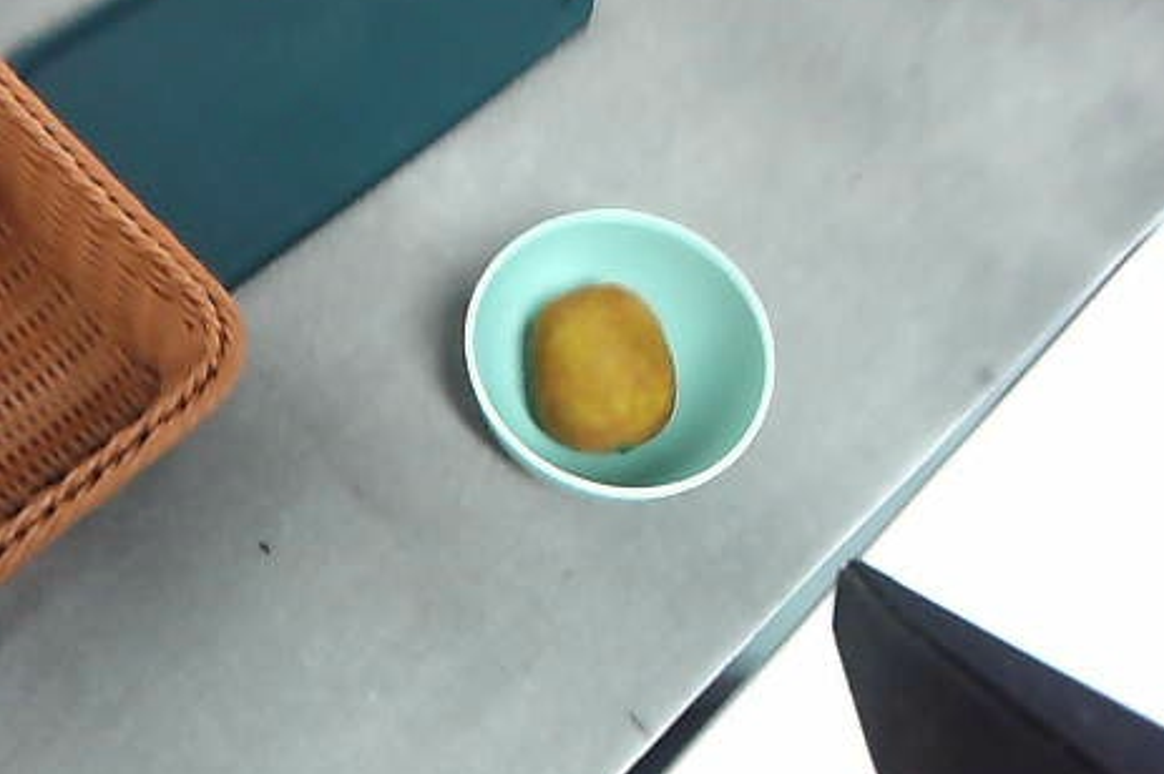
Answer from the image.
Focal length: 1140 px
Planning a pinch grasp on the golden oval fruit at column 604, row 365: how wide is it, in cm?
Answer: The golden oval fruit at column 604, row 365: about 5.7 centimetres.
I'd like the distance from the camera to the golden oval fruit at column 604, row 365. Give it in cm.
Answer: It's 44.5 centimetres away.
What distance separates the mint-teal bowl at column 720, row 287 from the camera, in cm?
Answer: The depth is 46.2 centimetres.
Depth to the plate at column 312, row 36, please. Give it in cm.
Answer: The depth is 55.9 centimetres.
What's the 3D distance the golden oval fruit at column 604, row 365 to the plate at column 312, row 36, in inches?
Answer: 9.1 inches or so.
